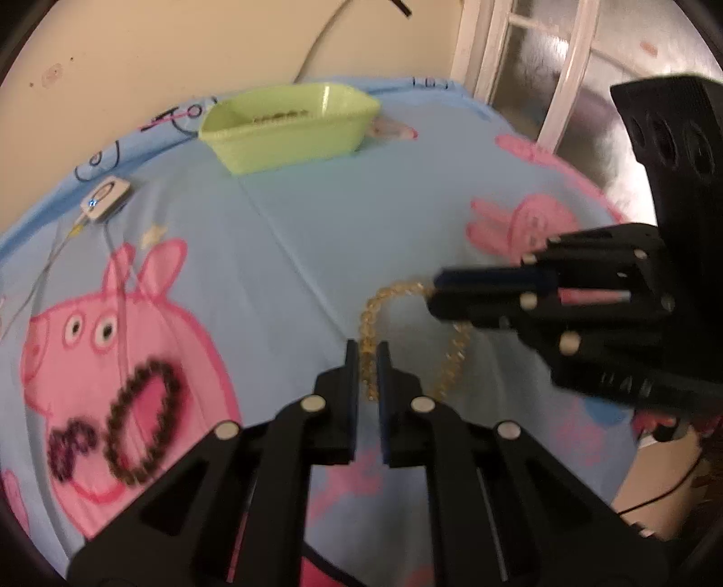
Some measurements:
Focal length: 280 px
Input: At what distance from the camera does the spot at pixel (308, 268) appear? Tell me briefly.
Output: Somewhere near 6 in.
Input: At what distance from the camera does the spot at pixel (359, 266) appear? Tell me briefly.
Output: Somewhere near 7 in.
Input: At what distance from the camera does the spot at pixel (382, 89) appear? Tell me briefly.
Output: Somewhere near 16 in.
Input: At what distance from the camera does the spot at pixel (459, 105) appear? Tell me briefly.
Output: Somewhere near 17 in.
Input: At what distance from the camera does the spot at pixel (204, 156) appear? Tell me briefly.
Output: Somewhere near 10 in.
Input: At what distance from the camera does the spot at pixel (415, 186) appear? Tell me briefly.
Output: Somewhere near 9 in.
